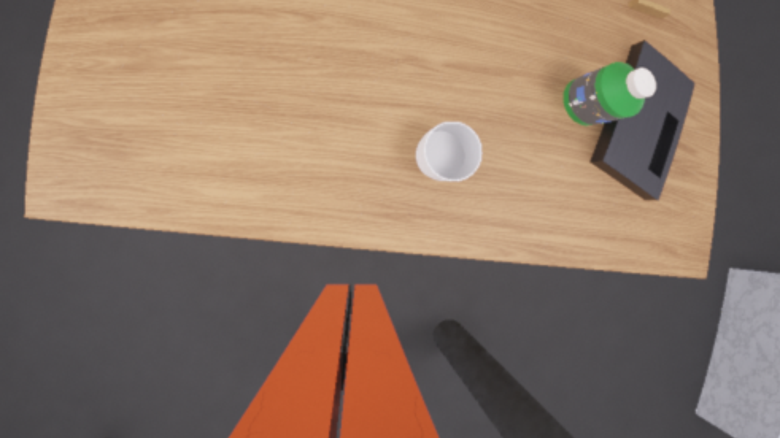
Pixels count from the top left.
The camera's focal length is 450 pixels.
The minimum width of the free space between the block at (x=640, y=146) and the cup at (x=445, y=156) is 0.170 m.
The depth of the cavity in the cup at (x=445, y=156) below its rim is 0.051 m.
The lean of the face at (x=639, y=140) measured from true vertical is 90 deg.
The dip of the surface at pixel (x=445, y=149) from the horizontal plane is 0 deg.
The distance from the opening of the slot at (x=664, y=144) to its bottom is 0.023 m.
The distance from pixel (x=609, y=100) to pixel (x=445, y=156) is 0.195 m.
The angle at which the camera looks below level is 82 deg.
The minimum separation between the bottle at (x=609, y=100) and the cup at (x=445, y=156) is 0.147 m.
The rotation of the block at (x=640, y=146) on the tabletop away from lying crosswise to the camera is 64 deg.
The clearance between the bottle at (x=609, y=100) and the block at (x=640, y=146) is 0.008 m.
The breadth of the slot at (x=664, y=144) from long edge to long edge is 0.025 m.
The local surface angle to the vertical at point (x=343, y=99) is 90 deg.
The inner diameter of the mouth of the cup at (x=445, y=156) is 0.059 m.
